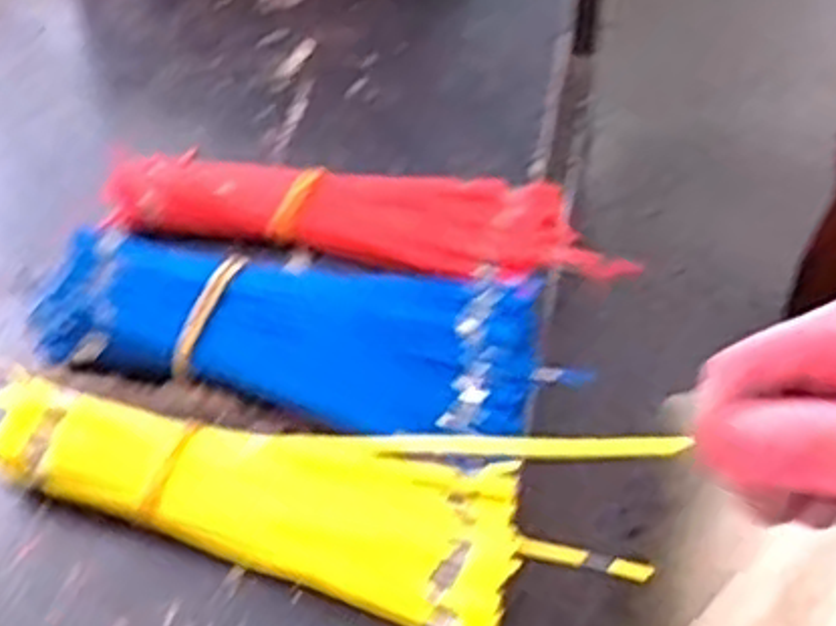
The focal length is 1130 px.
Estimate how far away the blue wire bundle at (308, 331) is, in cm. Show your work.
Edges: (30, 313), (582, 380)
Actual span ~ 27.1 cm
Span in pixels = sqrt((582 - 30)**2 + (380 - 313)**2) = 556 px
Depth = focal length * actual span / span in pixels = 1130 * 27.1 / 556 = 55.1 cm
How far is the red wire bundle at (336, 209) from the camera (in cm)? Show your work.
Edges: (108, 219), (622, 259)
Actual span ~ 28.2 cm
Span in pixels = sqrt((622 - 108)**2 + (259 - 219)**2) = 516 px
Depth = focal length * actual span / span in pixels = 1130 * 28.2 / 516 = 61.8 cm
